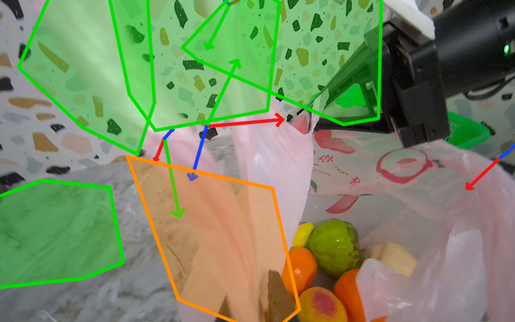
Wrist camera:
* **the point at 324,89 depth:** 7.5 inches.
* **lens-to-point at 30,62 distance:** 16.9 inches.
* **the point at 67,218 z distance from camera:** 16.7 inches.
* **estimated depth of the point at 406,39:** 5.8 inches.
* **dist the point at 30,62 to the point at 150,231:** 16.0 inches.
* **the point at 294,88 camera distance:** 28.2 inches.
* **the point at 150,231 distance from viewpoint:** 15.5 inches.
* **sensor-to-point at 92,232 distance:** 15.6 inches.
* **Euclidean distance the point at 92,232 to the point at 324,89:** 18.5 inches.
